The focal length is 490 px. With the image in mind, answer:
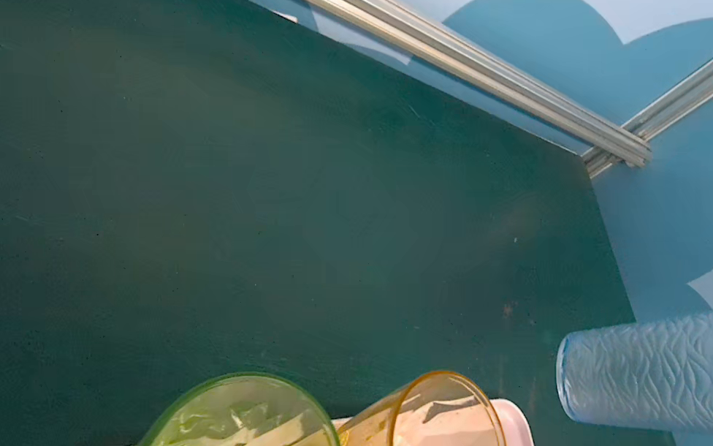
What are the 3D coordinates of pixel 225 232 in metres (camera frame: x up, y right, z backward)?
(-0.008, -0.091, -0.406)

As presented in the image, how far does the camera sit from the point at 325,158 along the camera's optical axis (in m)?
0.48

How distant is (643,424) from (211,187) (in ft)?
1.21

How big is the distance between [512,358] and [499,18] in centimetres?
38.0

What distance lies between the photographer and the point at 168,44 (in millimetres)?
454

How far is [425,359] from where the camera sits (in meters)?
0.45

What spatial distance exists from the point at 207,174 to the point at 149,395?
0.16 meters

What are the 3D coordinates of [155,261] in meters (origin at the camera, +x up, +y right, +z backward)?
(-0.025, -0.127, -0.374)

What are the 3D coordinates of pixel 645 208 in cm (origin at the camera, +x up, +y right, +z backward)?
(2.3, 48.4, -73.4)

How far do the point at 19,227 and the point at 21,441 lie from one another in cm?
11.5

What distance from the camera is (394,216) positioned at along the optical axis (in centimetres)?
49.9

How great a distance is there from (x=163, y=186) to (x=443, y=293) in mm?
254

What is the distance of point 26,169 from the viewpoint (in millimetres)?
363

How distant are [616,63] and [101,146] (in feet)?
2.06

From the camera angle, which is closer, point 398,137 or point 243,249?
point 243,249

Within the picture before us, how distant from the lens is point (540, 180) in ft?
2.20

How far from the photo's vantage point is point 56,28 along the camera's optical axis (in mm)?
412

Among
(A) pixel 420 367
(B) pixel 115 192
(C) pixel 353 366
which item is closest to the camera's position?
(B) pixel 115 192

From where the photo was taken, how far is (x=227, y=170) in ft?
1.41

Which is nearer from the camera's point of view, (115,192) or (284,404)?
(284,404)

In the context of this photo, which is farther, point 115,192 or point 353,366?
point 353,366

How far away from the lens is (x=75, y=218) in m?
0.36

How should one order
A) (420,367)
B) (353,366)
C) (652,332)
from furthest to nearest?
1. (420,367)
2. (353,366)
3. (652,332)
